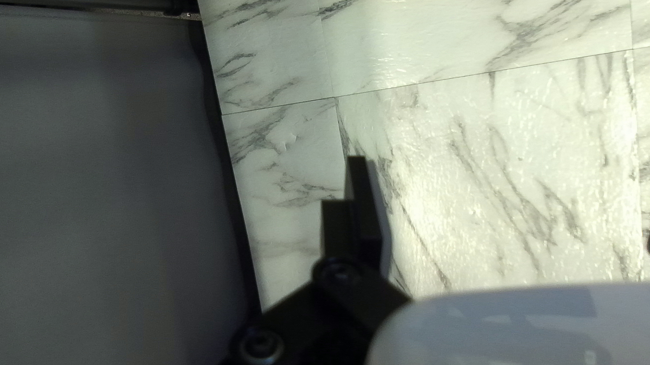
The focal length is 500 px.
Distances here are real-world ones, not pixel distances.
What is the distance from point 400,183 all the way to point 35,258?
390mm

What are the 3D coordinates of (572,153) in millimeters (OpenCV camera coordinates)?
(260, -31, 542)

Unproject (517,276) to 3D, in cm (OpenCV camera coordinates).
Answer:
(22.2, 10.9, 59.4)

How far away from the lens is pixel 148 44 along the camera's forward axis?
57.3cm

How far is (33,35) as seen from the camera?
0.43 m

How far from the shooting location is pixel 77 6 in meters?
0.48

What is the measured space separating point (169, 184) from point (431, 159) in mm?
306

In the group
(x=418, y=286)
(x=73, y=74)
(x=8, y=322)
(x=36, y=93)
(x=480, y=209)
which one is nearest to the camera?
(x=8, y=322)

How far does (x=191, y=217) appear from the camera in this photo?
0.61 meters

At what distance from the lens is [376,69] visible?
58.1cm

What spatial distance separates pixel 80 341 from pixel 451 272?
0.41 meters

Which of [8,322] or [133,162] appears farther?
[133,162]

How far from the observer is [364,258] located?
0.353 feet

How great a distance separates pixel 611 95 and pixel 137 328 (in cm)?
53.8

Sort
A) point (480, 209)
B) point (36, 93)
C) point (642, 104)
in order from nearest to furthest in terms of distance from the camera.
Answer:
point (36, 93) < point (642, 104) < point (480, 209)

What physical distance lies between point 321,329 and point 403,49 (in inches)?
20.10

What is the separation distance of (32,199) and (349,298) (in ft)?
1.35

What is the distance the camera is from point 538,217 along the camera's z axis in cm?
57.1

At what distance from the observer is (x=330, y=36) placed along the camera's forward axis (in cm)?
58.7

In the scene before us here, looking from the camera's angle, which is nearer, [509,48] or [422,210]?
[509,48]

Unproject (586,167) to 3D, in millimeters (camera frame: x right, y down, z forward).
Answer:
(274, -16, 542)

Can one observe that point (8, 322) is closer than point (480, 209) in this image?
Yes

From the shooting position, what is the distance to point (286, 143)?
638 millimetres
